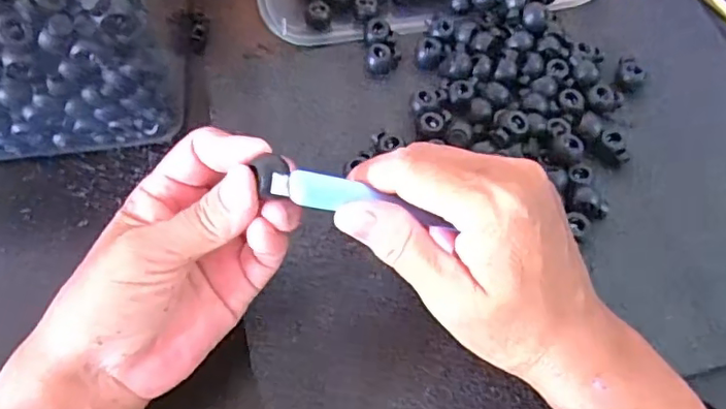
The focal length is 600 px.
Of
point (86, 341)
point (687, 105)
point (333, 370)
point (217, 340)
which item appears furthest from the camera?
point (687, 105)

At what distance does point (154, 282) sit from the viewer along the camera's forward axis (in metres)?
0.232

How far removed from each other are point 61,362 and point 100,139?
6.36 inches

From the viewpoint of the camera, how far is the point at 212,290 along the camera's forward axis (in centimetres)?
26.6

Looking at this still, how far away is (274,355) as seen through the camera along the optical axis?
0.296 meters

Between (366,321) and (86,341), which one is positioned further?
(366,321)

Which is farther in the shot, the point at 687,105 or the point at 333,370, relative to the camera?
the point at 687,105

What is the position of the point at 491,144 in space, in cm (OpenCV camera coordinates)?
(7.3, -3.4, 33.9)

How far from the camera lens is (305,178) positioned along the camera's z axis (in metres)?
0.233

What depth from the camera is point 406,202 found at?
24.1cm

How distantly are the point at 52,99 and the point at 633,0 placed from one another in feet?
1.209

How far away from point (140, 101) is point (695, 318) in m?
0.316

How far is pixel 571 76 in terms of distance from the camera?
369 millimetres

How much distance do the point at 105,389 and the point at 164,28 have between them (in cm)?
25.2

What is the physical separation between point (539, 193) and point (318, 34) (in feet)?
0.734

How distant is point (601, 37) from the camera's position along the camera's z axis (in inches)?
15.57

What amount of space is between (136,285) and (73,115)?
150 mm

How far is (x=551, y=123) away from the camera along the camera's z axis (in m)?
0.349

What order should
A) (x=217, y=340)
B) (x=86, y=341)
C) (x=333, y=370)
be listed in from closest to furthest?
(x=86, y=341) < (x=217, y=340) < (x=333, y=370)

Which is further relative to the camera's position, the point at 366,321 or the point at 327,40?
the point at 327,40

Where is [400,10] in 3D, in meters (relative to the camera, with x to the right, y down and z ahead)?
(0.027, -0.137, 0.423)

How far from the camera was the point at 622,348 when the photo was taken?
247 mm

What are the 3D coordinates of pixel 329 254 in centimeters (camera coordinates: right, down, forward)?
(-1.8, 2.7, 32.3)
